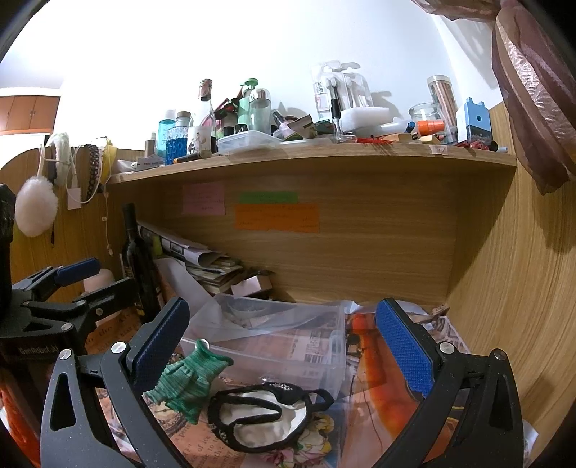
### How far back from the lens is the glove seen at (187,381)?
7.9 in

### I want to know how far pixel (398,236) is from the camera.
16.6 in

### What's the additional depth of pixel (270,122) compared with pixel (331,401)?
6.8 in

### Pixel (326,389) or pixel (423,141): which one is farther away from the camera?
pixel (326,389)

### What is the distance between the camera and pixel (144,194)?
20.9 in

### How far does pixel (208,414) lie from the point of view of this shot?
7.3 in

### Could you work out the distance between pixel (423,141) and the glove seen at (187,381)?
15.5 in

